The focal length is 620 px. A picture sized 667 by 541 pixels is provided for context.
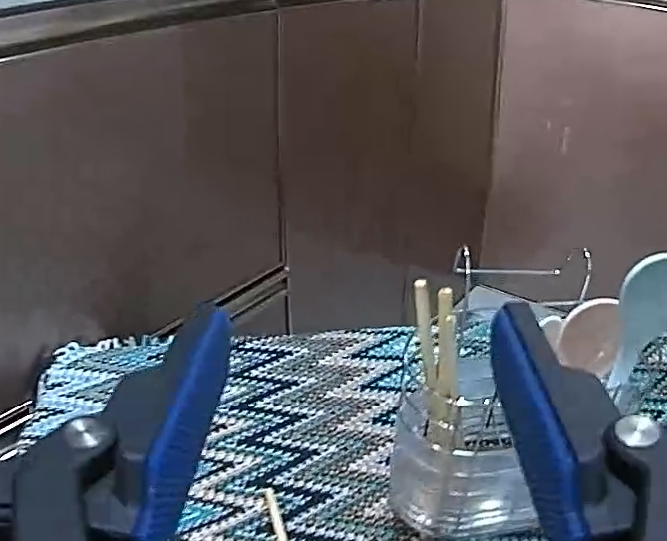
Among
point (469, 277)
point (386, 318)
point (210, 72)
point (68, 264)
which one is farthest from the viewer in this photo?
point (469, 277)

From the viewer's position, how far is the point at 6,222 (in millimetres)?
433

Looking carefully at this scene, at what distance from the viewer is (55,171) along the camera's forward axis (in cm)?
45.3

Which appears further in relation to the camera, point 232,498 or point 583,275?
point 583,275

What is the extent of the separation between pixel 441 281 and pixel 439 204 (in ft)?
0.579

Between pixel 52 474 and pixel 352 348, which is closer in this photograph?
pixel 52 474

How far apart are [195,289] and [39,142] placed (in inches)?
9.78

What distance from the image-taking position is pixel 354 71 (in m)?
0.726

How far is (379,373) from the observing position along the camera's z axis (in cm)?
49.9

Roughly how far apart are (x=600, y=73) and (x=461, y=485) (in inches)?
34.56

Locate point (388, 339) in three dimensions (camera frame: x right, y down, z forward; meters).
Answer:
(0.047, 0.061, 0.531)

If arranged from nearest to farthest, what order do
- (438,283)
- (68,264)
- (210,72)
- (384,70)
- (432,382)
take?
(432,382)
(68,264)
(210,72)
(384,70)
(438,283)

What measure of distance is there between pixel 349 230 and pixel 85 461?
0.766 metres

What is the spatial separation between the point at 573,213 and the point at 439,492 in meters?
0.905

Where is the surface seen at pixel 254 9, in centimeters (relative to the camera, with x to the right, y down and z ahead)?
(-8.0, -25.4, 56.0)

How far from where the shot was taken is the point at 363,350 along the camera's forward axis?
20.57 inches

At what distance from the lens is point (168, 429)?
9.3cm

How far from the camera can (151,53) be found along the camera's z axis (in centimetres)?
48.5

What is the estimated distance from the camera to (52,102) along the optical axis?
429 millimetres

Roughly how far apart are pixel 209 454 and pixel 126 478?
1.181 ft

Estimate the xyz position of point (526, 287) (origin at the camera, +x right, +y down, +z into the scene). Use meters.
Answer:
(0.404, 0.044, 1.248)

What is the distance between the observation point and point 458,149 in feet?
3.396

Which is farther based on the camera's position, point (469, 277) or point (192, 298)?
point (469, 277)
